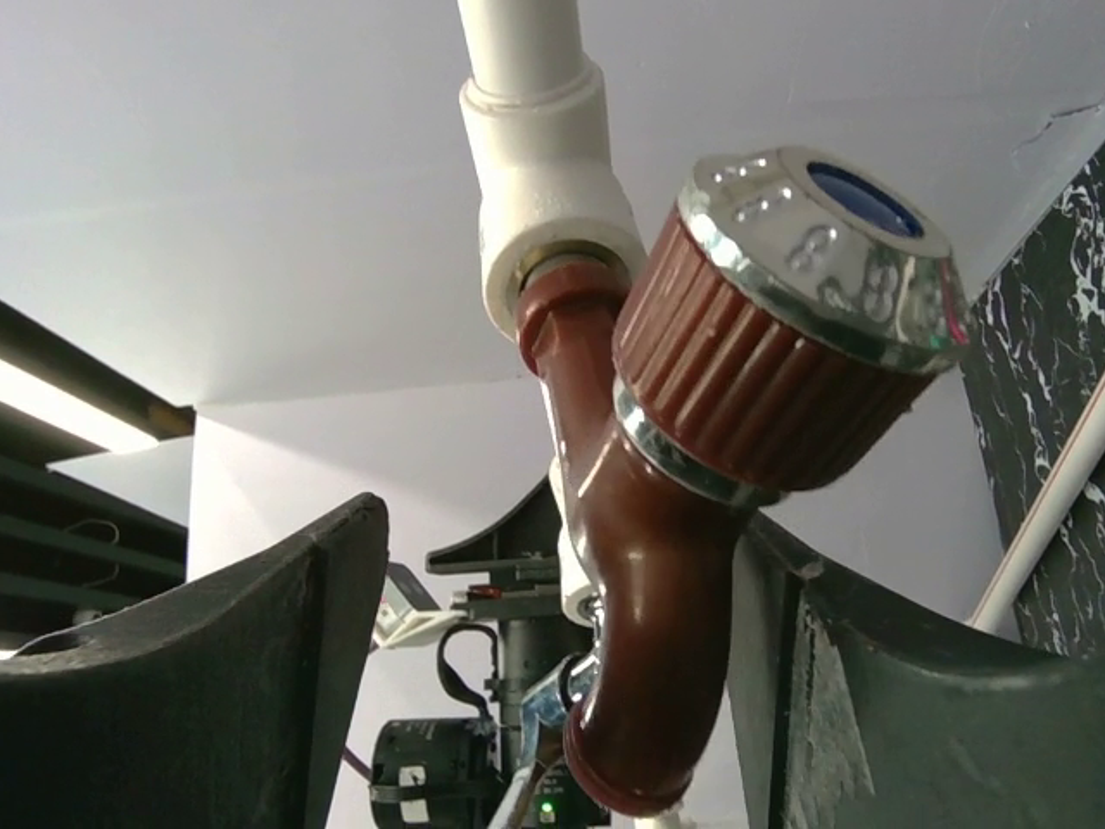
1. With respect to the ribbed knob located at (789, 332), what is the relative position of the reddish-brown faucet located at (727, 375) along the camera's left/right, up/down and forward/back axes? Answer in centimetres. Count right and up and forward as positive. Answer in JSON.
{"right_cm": -0.5, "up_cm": -0.4, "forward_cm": 0.6}
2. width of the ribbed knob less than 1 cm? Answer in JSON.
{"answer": false}
